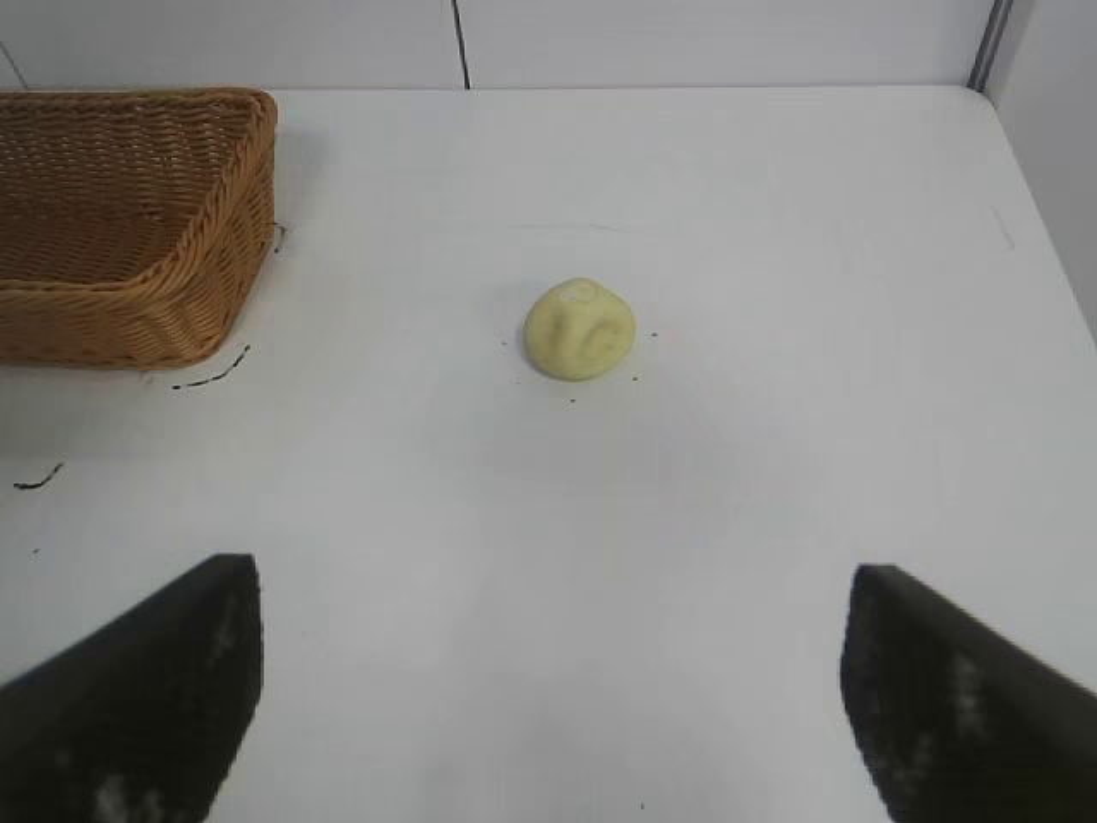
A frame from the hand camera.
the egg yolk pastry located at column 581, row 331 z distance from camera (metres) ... 0.47
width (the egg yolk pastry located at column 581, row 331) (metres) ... 0.06
